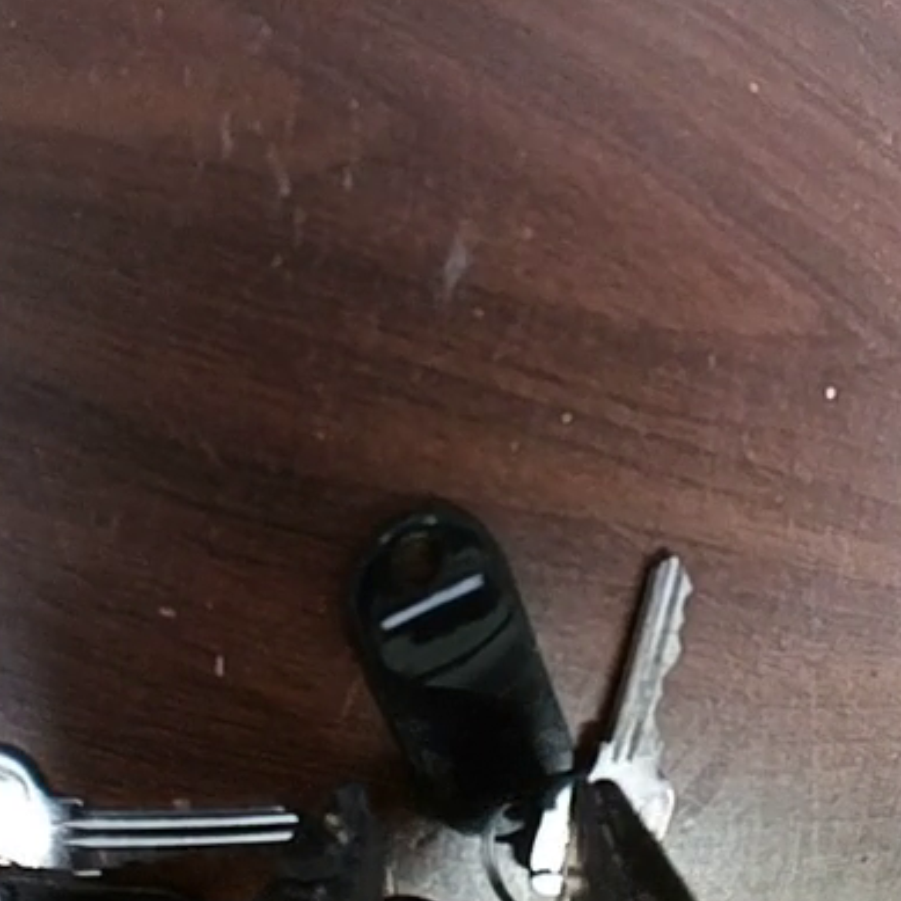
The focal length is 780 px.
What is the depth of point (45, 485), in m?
0.08
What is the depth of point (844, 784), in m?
0.12
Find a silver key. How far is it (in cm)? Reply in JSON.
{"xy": [22, 828], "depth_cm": 7.8}
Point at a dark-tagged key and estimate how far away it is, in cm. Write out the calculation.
Position in the image: (443, 638)
Opposite edges: (376, 697), (534, 637)
Size in the image = sqrt((534 - 376)^2 + (697 - 637)^2) = 169 px
True size ≈ 2.2 cm
Distance from the camera = focal length * true size / size in the image = 780 * 2.2 / 169 = 10.2 cm
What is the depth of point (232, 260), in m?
0.09
